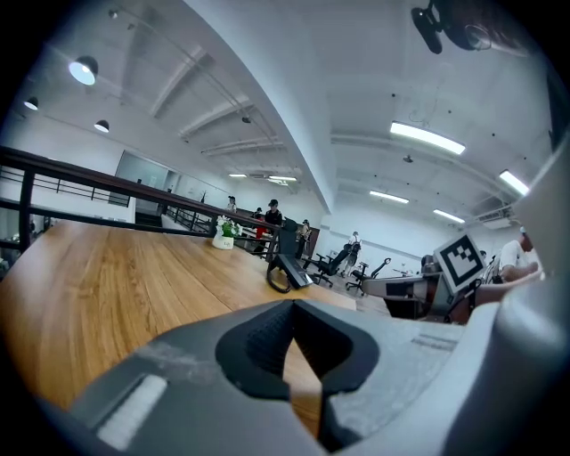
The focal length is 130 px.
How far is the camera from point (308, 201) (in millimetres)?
5217

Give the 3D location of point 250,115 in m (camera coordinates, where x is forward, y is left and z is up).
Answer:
(2.552, 0.875, 2.759)

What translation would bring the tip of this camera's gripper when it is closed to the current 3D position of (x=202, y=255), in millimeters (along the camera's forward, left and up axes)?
(423, 383, -52)

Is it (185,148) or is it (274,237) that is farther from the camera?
(185,148)

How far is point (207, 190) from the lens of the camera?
541.0 cm

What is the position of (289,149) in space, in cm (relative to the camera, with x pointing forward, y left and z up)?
(174.3, -2.0, 117.3)

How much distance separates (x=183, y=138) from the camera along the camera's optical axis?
3.970m

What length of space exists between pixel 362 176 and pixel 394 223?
6.673ft

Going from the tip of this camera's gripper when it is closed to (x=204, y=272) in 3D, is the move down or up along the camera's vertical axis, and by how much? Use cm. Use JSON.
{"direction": "down", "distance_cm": 8.6}

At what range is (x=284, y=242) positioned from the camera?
1641 mm

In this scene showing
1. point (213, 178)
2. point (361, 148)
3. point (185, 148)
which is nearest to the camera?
point (361, 148)

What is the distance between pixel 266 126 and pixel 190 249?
3655 mm

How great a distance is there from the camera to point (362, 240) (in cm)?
439.8

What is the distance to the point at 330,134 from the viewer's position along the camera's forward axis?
2573 millimetres

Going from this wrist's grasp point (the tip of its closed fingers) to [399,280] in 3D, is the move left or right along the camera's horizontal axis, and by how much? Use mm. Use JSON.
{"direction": "right", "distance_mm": 144}

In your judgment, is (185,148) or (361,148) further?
(185,148)

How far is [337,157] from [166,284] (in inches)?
164.40

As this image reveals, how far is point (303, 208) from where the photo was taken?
524.8 centimetres

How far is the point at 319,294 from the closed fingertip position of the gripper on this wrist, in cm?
51.3

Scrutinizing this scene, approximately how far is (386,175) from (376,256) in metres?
2.714

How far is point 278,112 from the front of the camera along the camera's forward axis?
1.111 m

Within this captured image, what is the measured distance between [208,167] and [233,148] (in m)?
2.097

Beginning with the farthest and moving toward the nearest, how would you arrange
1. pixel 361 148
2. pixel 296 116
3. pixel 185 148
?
pixel 185 148
pixel 361 148
pixel 296 116

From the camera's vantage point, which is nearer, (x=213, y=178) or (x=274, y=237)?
(x=274, y=237)

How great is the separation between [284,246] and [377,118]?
2.855 m

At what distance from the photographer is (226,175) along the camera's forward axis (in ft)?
18.642

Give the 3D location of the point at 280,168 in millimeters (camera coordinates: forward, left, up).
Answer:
(4829, 251, 2380)
